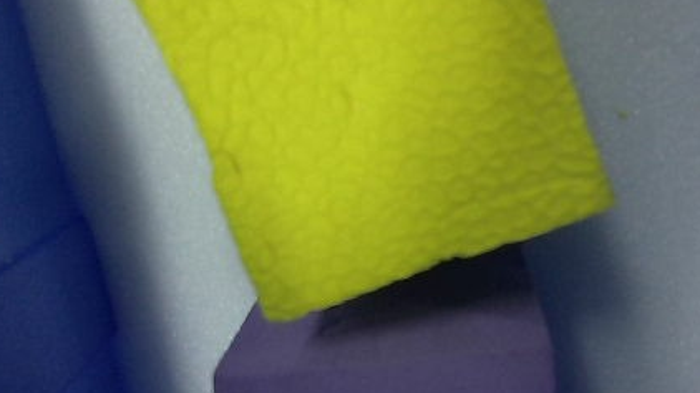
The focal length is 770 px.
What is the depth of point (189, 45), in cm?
11.5
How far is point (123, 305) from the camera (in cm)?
19.4
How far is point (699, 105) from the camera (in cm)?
17.2
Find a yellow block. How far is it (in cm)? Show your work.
Position in the image: (359, 42)
Edge pixels: (205, 141), (546, 15)
Span in the image = √((546 - 205)² + (141 - 15)²) = 364 px
Physical span ≈ 5.4 cm
Distance from the camera = focal length × physical span / span in the image = 770 × 5.4 / 364 = 11.4 cm
